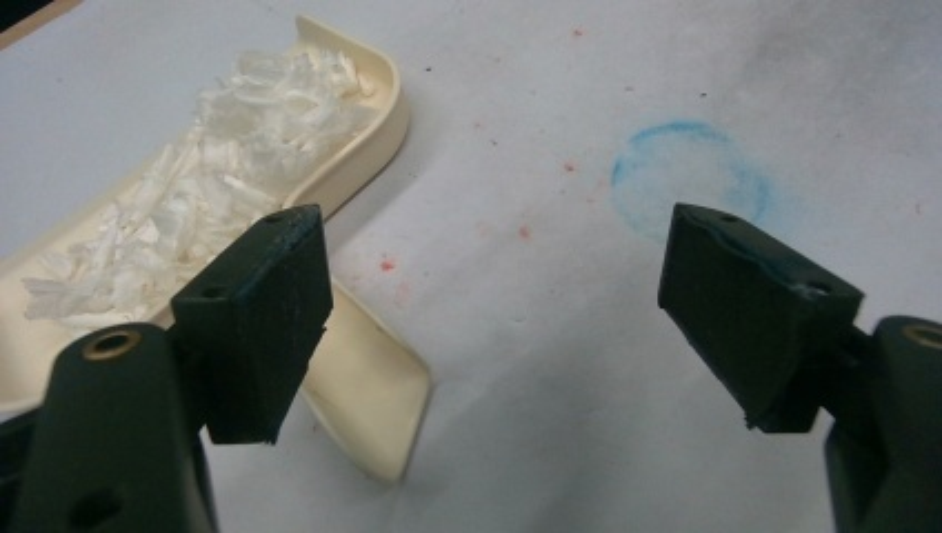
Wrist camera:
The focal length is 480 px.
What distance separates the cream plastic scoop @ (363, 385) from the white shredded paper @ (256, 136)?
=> roughly 8.9 centimeters
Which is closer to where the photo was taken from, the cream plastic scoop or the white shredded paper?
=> the cream plastic scoop
